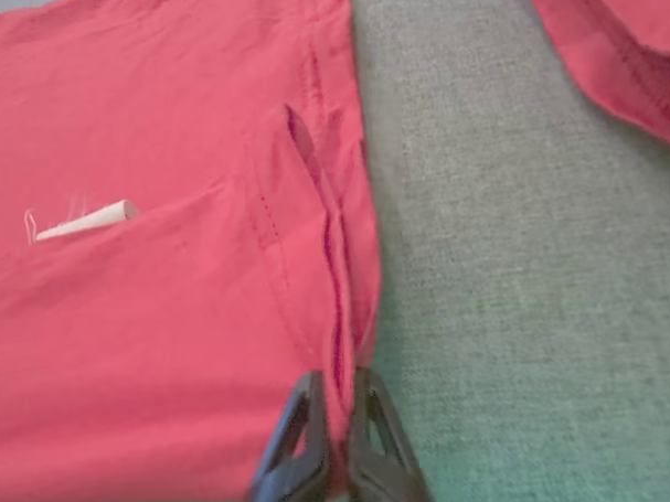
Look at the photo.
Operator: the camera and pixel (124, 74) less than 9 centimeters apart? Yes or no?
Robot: No.
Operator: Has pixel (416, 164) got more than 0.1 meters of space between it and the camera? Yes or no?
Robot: Yes.
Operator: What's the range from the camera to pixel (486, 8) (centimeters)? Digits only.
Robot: 19.4
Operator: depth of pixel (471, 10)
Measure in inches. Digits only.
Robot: 7.7
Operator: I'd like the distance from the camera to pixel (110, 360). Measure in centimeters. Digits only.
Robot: 12.8
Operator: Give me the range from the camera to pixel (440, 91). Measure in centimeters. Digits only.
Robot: 17.2
